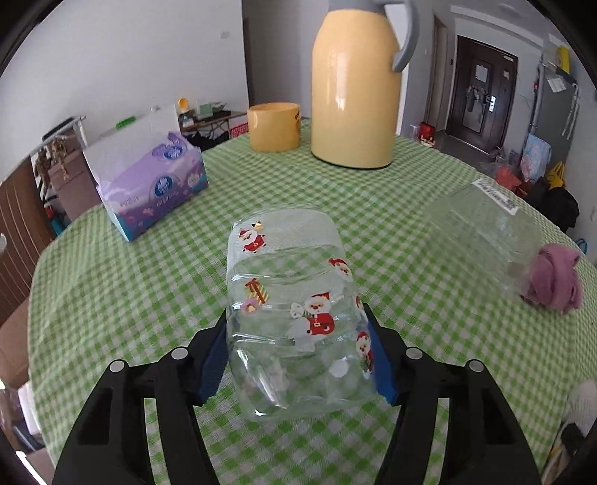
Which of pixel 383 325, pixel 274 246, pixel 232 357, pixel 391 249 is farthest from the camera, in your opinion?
pixel 391 249

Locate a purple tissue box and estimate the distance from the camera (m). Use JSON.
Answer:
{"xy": [157, 187], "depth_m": 0.217}

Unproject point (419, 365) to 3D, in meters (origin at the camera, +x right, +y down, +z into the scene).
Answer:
(0.044, 0.041, 0.066)

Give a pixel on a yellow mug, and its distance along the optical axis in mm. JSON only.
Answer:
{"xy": [274, 127], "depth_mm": 333}

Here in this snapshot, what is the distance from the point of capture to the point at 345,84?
0.231 meters

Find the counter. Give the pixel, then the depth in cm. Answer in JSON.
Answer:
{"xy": [149, 299], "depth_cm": 16.5}

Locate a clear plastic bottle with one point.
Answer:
(295, 317)

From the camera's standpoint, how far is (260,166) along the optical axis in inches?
12.75

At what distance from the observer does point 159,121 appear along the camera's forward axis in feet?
0.679

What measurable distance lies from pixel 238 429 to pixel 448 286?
193 mm

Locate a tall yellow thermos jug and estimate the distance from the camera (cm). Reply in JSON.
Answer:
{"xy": [355, 90], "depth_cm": 23.2}

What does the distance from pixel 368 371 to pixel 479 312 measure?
0.140 m

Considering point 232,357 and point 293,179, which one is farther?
point 293,179

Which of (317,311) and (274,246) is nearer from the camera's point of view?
(317,311)

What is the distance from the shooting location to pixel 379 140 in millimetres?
281

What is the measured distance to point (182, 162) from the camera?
0.233 m

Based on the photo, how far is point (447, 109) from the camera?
9.603 feet

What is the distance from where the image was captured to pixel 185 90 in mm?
1623

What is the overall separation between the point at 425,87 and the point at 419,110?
359 mm

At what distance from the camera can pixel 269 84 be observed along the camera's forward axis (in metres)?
2.993

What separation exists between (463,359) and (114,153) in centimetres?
38.2

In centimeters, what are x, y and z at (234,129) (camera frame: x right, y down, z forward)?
(-65.9, -129.2, 216.2)
